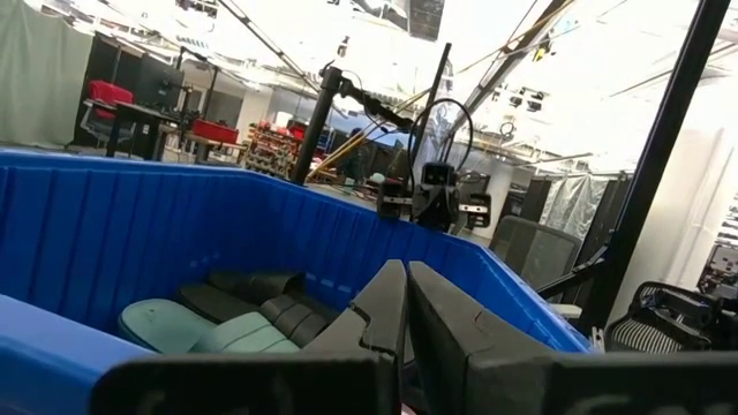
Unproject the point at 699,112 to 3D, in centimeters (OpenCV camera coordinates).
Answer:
(267.0, -80.5, 301.5)

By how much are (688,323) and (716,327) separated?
38 millimetres

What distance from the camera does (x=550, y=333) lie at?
24.7 centimetres

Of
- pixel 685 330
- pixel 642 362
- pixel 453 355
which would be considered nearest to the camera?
pixel 642 362

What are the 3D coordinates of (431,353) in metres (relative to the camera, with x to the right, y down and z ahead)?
(0.013, 0.030, 0.079)

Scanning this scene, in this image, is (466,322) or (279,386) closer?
(279,386)

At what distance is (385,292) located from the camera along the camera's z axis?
82mm

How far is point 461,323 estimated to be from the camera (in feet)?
0.222

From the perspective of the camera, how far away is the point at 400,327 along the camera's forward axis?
7.0 centimetres

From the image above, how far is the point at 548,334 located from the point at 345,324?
0.742 ft

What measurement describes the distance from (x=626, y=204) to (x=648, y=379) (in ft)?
2.517

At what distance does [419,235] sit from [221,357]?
16.83 inches

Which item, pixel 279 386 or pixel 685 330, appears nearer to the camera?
pixel 279 386

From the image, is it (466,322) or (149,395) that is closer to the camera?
(149,395)

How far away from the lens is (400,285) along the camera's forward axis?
8.6 centimetres

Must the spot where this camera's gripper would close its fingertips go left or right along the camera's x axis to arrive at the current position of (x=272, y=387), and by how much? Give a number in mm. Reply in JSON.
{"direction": "left", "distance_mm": 19}

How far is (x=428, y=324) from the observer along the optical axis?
8.1 cm

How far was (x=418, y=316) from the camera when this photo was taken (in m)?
0.088

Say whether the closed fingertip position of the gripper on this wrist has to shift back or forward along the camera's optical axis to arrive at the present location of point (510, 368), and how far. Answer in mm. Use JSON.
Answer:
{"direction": "back", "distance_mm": 64}

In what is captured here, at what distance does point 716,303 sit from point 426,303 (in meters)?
0.873

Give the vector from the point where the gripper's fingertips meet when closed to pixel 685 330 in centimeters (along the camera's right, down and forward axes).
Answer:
(56.5, 20.0, 56.8)

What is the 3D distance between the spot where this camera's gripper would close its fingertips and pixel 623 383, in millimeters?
76

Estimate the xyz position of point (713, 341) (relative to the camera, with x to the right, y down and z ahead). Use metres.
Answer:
(0.624, 0.240, 0.677)

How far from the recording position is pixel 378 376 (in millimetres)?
34

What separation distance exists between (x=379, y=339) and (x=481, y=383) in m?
0.017

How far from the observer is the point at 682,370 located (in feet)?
0.113

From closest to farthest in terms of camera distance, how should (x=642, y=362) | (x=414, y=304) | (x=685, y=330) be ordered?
(x=642, y=362)
(x=414, y=304)
(x=685, y=330)
